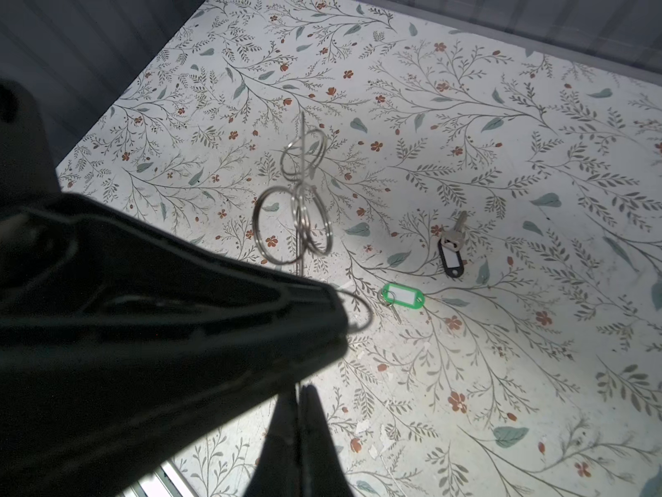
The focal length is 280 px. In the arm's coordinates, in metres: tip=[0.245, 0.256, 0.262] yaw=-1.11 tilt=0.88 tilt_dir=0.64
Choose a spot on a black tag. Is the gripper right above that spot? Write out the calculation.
Black tag: at (451, 257)
Where the gripper would land: (296, 400)
Offset right in the picture ≈ 0.141 m
Offset up in the picture ≈ 0.121 m
Picture right, in the arm's axes = (cos(yaw), sin(yaw)) = (cos(-1.11), sin(-1.11)) = (0.445, -0.896)
Picture up, in the arm's axes = (-sin(yaw), cos(yaw)) = (0.896, 0.445)
Move = offset right * picture right + offset up * picture up = 0.141 * (0.445, -0.896) + 0.121 * (0.896, 0.445) = (0.171, -0.072) m
Target = tip + move = (0.245, 0.256) + (0.171, -0.072) = (0.416, 0.184) m
Distance to move = sqrt(0.171^2 + (-0.072)^2) = 0.186 m
Lined up (within 0.02 m)? 0.186 >= 0.02, so no
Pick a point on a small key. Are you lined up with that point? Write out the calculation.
Small key: at (394, 312)
Where the gripper would land: (296, 400)
Offset right in the picture ≈ 0.067 m
Offset up in the picture ≈ 0.064 m
Picture right, in the arm's axes = (cos(yaw), sin(yaw)) = (cos(-1.11), sin(-1.11)) = (0.445, -0.896)
Picture up, in the arm's axes = (-sin(yaw), cos(yaw)) = (0.896, 0.445)
Move = offset right * picture right + offset up * picture up = 0.067 * (0.445, -0.896) + 0.064 * (0.896, 0.445) = (0.087, -0.032) m
Target = tip + move = (0.245, 0.256) + (0.087, -0.032) = (0.332, 0.224) m
Distance to move = sqrt(0.087^2 + (-0.032)^2) = 0.093 m
Lined up (within 0.02 m)? 0.093 >= 0.02, so no
